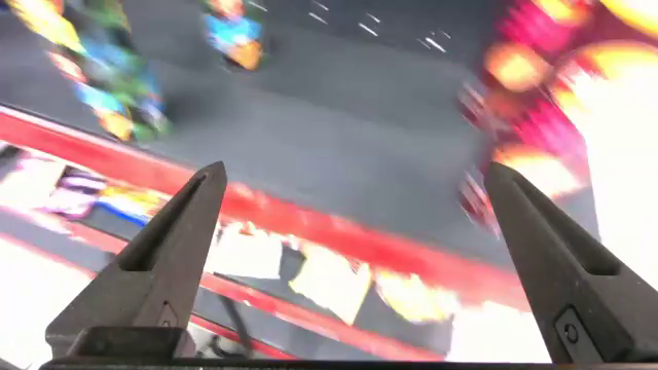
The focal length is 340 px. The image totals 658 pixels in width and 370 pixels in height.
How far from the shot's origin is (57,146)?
383 mm

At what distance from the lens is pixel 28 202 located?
2.594 ft

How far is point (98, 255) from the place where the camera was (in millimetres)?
1150

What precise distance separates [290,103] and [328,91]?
0.166 ft

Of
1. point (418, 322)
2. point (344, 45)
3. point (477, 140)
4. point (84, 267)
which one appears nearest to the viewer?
point (477, 140)

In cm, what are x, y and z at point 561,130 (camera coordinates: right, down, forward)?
(15.3, -3.8, 21.6)

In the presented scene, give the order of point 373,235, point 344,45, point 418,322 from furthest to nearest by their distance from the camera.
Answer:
point 418,322, point 344,45, point 373,235

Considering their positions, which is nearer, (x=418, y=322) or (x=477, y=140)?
(x=477, y=140)

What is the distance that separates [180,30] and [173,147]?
233 mm

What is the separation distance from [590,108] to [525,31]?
13.4 centimetres

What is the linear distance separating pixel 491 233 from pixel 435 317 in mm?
427

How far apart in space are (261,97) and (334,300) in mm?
433

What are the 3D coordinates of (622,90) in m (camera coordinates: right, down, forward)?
(0.165, -0.055, 0.185)

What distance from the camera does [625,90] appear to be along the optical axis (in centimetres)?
18.5

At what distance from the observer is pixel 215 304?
3.481ft

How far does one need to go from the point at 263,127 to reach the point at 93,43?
167 millimetres

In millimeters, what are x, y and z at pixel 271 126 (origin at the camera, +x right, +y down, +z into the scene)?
(-60, -69, 378)

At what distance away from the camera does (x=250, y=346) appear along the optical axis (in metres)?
1.021

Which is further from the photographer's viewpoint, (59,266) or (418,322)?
(59,266)

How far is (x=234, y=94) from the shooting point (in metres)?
0.408

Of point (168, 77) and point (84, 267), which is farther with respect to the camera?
point (84, 267)

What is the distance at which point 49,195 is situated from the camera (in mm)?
798

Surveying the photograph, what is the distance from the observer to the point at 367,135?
1.227 feet
